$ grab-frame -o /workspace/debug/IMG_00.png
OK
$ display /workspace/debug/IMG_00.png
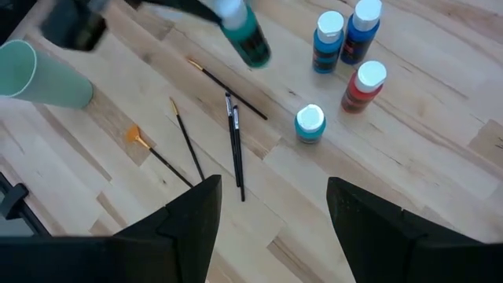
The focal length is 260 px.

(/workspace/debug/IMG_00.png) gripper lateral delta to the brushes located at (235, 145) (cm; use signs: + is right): -3.6
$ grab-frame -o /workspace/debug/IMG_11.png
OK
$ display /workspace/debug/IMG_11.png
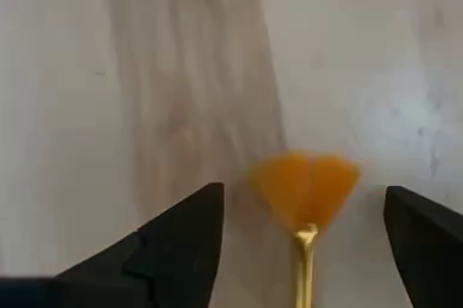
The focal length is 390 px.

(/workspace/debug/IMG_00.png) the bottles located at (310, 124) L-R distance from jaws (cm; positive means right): 4.7
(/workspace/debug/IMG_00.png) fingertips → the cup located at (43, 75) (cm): 40.1
